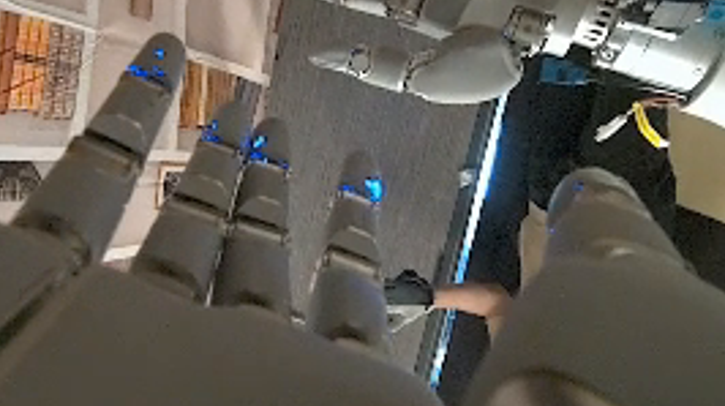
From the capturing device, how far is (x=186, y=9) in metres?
0.907

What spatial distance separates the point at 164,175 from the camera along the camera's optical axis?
94.1cm

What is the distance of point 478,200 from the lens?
6.936 ft

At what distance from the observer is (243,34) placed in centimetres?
108.1

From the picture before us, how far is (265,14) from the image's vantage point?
1.131m

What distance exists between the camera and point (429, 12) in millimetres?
374

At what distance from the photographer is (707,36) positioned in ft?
1.088

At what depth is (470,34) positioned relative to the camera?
1.208 ft

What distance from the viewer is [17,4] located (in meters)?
0.611

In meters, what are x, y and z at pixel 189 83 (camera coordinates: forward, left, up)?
(0.958, 0.288, 0.183)

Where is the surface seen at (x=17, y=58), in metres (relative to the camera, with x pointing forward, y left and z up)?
(0.627, 0.387, 0.149)
